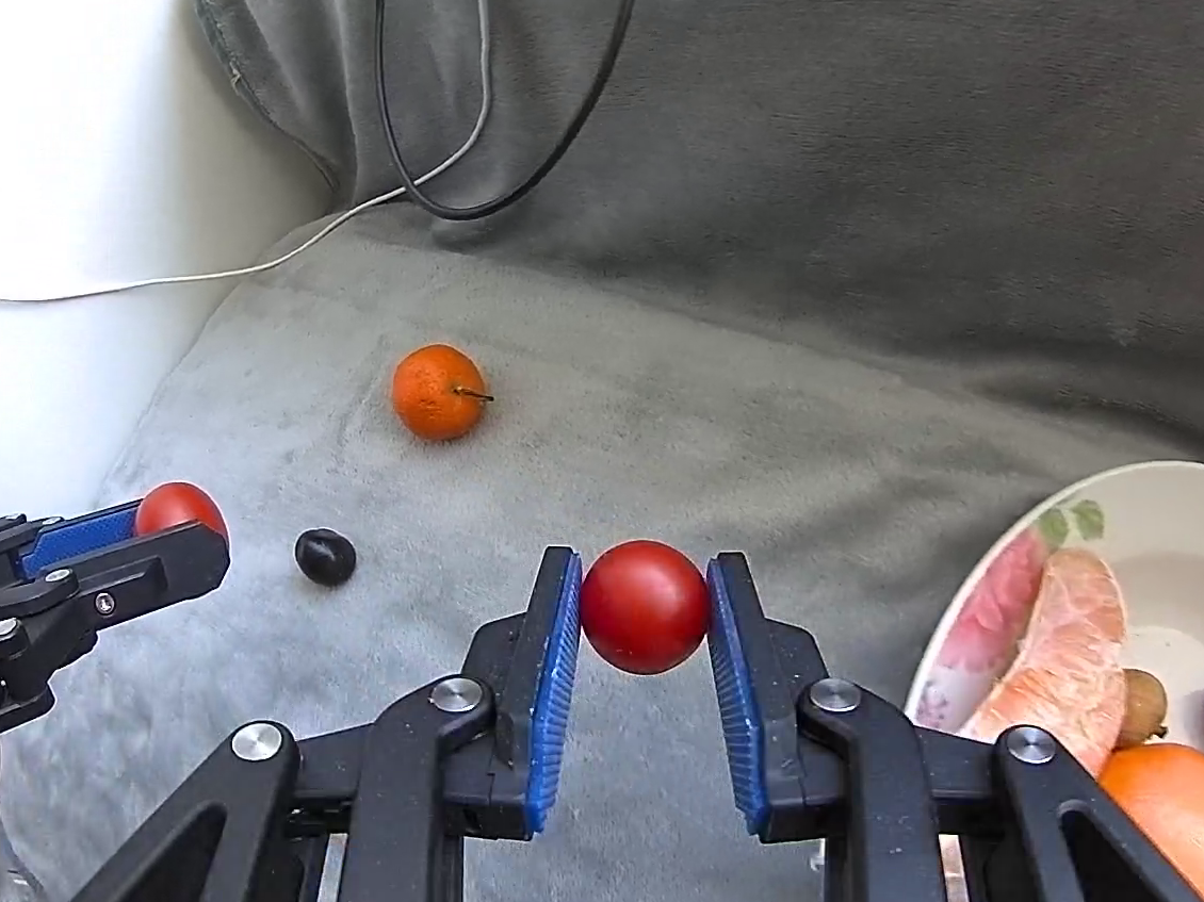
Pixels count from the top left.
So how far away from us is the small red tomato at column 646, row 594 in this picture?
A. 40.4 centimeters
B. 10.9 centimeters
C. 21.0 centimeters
B
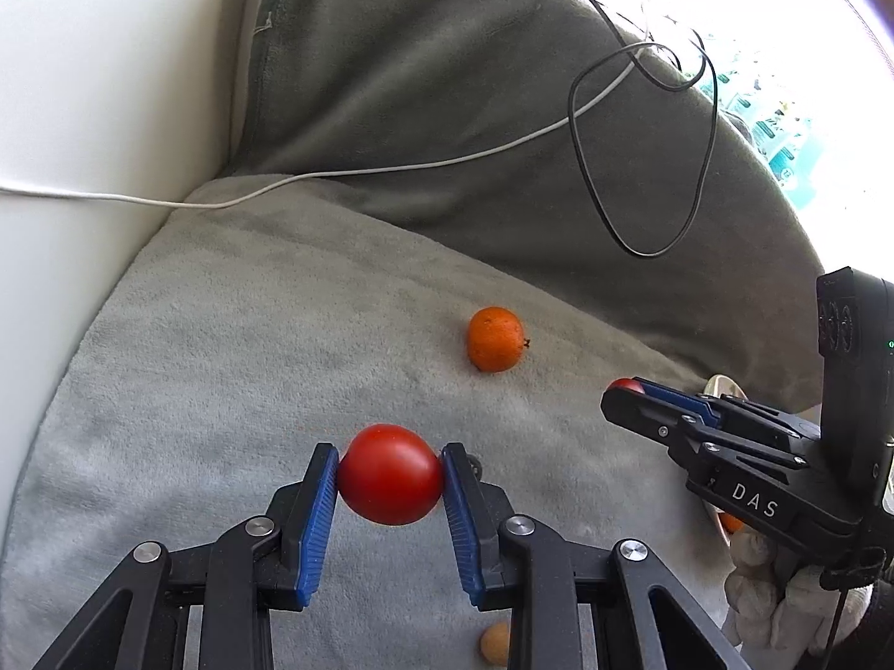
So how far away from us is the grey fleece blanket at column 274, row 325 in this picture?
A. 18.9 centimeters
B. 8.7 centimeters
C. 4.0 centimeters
A
